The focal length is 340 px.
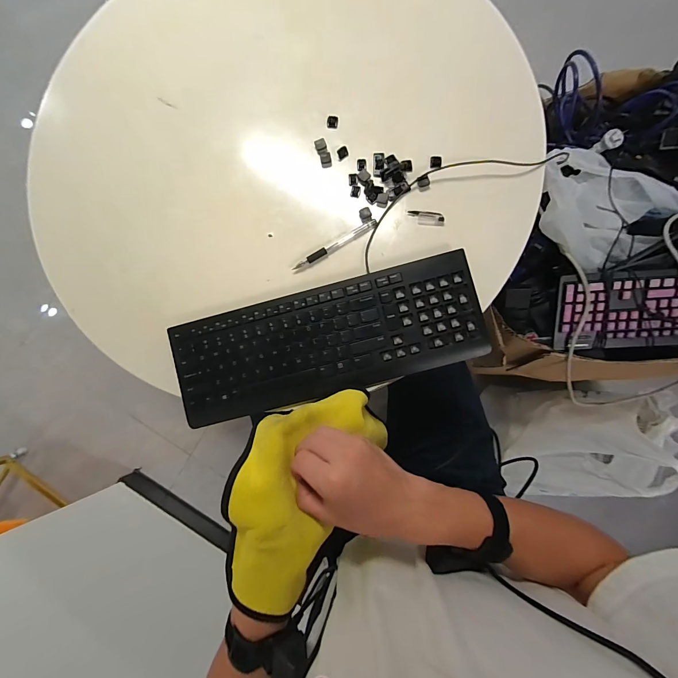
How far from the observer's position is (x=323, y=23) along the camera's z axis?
1.802ft

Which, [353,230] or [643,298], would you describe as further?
[643,298]

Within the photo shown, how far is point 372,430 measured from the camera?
430 mm

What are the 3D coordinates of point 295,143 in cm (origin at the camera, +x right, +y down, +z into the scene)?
(-6.5, -29.2, 50.2)

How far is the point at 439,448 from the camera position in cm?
60.8

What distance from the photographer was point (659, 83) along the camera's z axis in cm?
70.8

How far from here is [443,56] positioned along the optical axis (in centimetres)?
52.6

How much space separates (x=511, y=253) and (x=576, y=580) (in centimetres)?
39.5

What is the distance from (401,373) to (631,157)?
820 millimetres

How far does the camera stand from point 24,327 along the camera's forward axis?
1.259 meters

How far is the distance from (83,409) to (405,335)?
131.0 centimetres

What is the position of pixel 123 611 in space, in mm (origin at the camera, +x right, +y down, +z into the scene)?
(-484, 611, 754)

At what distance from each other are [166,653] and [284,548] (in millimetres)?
712

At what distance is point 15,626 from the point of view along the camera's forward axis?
0.652 m

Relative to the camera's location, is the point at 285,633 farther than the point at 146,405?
No

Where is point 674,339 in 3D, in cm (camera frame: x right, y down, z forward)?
(65.2, 0.1, 65.4)

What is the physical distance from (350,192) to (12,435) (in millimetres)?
1560

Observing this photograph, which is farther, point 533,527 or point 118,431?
point 118,431

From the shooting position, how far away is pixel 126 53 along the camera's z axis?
0.547 meters

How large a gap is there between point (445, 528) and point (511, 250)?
14.31 inches

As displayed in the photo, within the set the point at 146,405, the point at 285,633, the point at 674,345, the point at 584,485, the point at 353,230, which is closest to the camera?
the point at 285,633

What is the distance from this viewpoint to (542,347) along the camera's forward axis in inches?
26.41

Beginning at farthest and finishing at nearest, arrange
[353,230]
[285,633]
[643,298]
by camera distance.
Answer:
[643,298] → [353,230] → [285,633]
